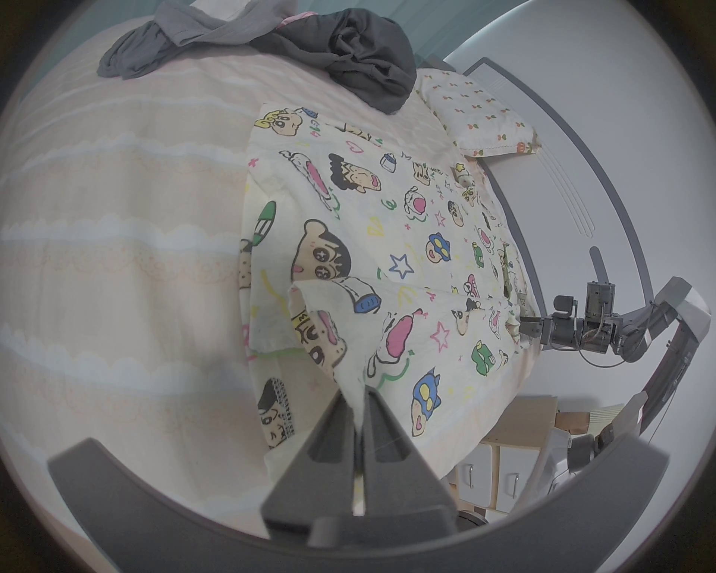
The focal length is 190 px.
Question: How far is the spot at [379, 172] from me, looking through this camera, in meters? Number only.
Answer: 0.203

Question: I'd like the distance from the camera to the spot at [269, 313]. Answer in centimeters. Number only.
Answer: 9.9

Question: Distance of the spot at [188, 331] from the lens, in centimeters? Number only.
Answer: 7.8

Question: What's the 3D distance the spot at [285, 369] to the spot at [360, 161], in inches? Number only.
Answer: 8.2

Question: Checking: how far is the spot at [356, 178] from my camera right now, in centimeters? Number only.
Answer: 17.7

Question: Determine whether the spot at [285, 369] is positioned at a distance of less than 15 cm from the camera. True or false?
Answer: True

